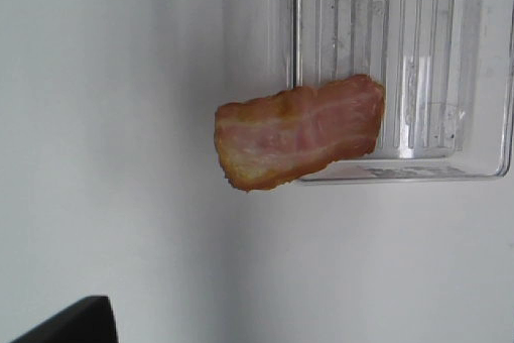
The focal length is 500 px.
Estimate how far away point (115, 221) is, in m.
0.281
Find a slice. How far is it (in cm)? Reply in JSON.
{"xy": [276, 138], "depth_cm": 23.8}
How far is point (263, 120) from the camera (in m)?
0.231
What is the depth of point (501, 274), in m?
0.368
